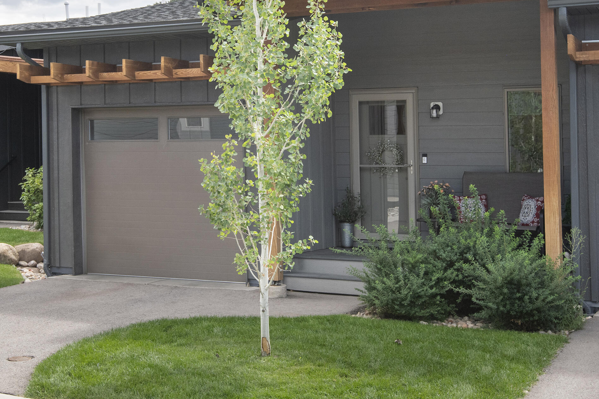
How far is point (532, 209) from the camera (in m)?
8.086
